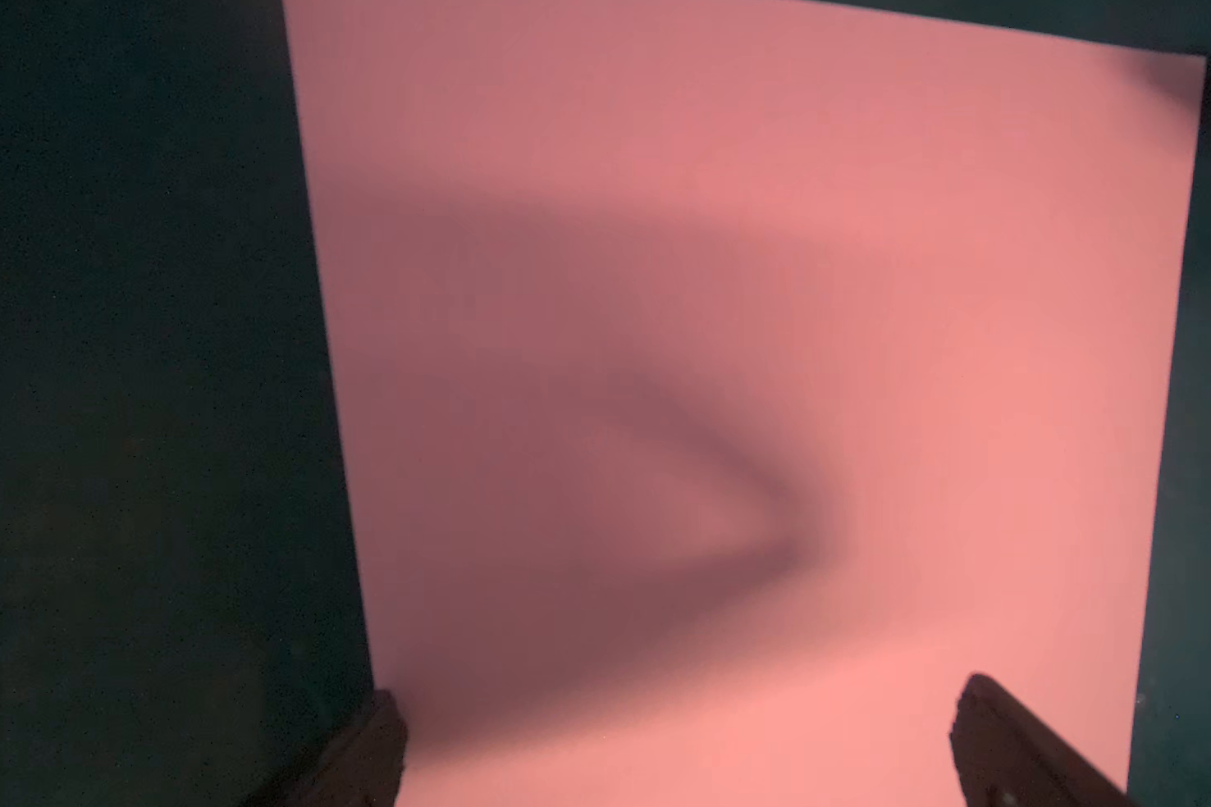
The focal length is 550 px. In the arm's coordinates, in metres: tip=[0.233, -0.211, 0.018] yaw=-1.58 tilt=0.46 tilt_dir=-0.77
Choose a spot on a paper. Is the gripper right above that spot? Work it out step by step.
Paper: pixel (751, 275)
Spot straight below the gripper: (646, 654)
Gap right in the picture ≈ 0.019 m
Gap up in the picture ≈ 0.067 m
Picture right, in the arm's axes = (cos(yaw), sin(yaw)) = (cos(-1.58), sin(-1.58)) = (-0.009, -1.000)
Picture up, in the arm's axes = (-sin(yaw), cos(yaw)) = (1.000, -0.009)
Move = gap right × picture right + gap up × picture up = 0.019 × (-0.009, -1.000) + 0.067 × (1.000, -0.009) = (0.067, -0.020) m
Target = tip + move = (0.233, -0.211) + (0.067, -0.020) = (0.300, -0.231) m
Length of the move = √(0.067² + (-0.020)²) = 0.070 m
Lined up (within 0.02 m)? 0.070 ≥ 0.02, so no
